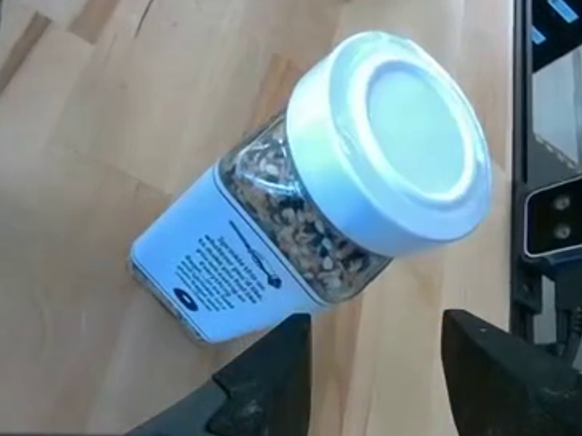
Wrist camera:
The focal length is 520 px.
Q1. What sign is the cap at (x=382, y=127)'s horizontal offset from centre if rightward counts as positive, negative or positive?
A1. Positive

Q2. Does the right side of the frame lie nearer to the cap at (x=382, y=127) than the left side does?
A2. Yes

